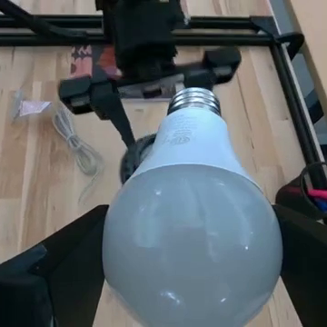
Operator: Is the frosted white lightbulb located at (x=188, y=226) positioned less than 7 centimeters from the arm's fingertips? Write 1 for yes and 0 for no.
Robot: 1
